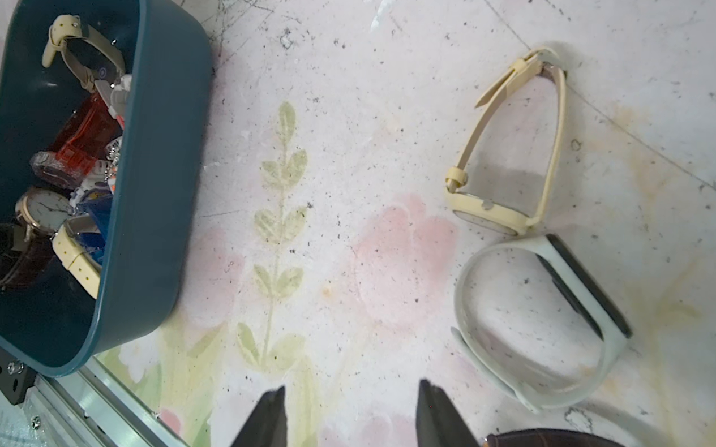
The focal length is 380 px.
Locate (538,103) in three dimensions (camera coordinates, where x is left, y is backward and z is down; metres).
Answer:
(-0.085, -0.179, -0.053)

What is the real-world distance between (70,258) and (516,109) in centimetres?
26.4

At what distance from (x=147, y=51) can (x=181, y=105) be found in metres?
0.038

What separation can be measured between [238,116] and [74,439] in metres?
0.284

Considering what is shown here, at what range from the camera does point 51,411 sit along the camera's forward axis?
13.09 inches

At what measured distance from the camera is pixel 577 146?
173 mm

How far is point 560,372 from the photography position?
176mm

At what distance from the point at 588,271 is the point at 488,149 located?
0.067 metres

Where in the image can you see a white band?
(544, 318)

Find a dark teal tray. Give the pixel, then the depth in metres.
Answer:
(162, 191), 0.235 metres

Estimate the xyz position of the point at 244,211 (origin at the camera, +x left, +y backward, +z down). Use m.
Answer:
(0.076, -0.253, -0.008)

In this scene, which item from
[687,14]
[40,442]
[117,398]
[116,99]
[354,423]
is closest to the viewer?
[687,14]

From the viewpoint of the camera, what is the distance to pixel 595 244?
6.70 inches

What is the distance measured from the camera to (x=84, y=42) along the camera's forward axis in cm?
27.3

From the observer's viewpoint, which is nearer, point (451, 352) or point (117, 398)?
point (451, 352)

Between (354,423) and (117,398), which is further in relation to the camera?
(117,398)

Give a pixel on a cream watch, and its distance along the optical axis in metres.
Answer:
(510, 154), 0.185 metres

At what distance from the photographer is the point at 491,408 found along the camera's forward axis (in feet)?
0.618

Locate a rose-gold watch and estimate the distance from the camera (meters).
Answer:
(44,207), 0.276 meters

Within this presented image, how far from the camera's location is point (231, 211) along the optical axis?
0.257 m

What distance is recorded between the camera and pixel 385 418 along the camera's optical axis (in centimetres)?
21.0
